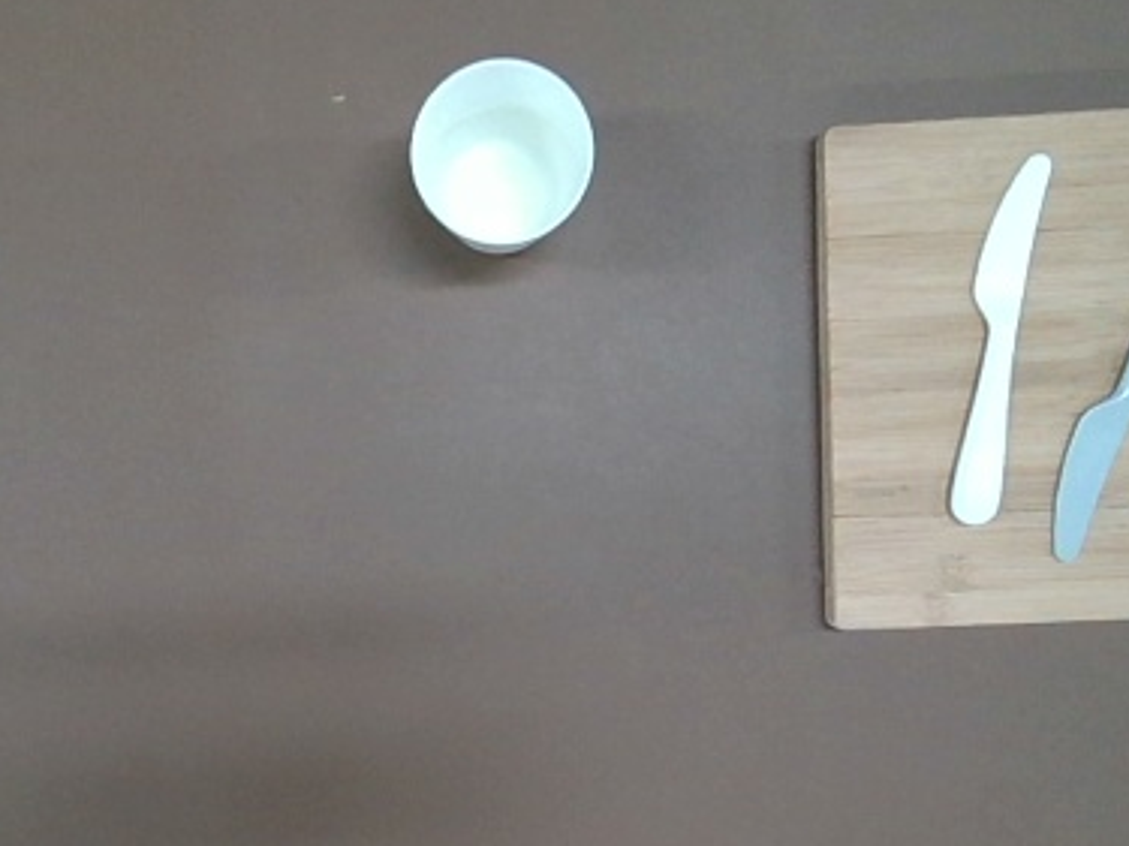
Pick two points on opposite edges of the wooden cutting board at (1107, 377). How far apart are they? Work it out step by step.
True size ~ 23.6 cm
Edges: (1098, 111), (1115, 614)
Size in pixels = sqrt((1115 - 1098)**2 + (614 - 111)**2) = 503 px
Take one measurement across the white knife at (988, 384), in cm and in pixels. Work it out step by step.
True size ~ 16.7 cm
Edges: (968, 521), (1021, 167)
Size in pixels = sqrt((1021 - 968)**2 + (521 - 167)**2) = 358 px
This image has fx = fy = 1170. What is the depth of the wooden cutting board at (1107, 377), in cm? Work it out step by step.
Depth = focal length * true size / size in pixels = 1170 * 23.6 / 503 = 54.9 cm
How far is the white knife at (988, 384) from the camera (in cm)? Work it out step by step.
Depth = focal length * true size / size in pixels = 1170 * 16.7 / 358 = 54.6 cm
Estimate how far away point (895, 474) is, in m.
0.556
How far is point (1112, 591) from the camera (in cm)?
55.6
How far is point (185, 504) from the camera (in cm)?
58.4
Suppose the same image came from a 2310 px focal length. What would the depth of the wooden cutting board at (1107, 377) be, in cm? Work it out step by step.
Depth = focal length * true size / size in pixels = 2310 * 23.6 / 503 = 108.4 cm
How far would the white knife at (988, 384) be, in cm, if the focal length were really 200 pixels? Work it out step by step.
Depth = focal length * true size / size in pixels = 200 * 16.7 / 358 = 9.3 cm
